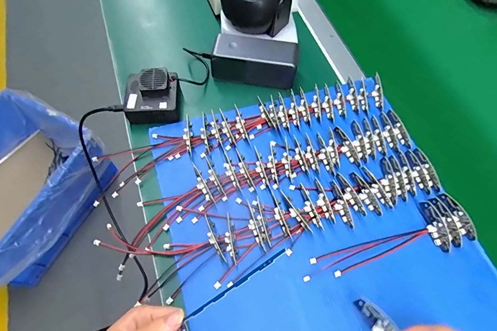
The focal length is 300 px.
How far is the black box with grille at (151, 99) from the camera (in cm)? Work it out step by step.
Edge pixels: (123, 99), (180, 98)
Physical span: about 8.5 cm
Apparent span = sqrt((180 - 123)^2 + (99 - 98)^2) = 57 px
Distance = focal length * physical span / apparent span = 300 * 8.5 / 57 = 44.7 cm
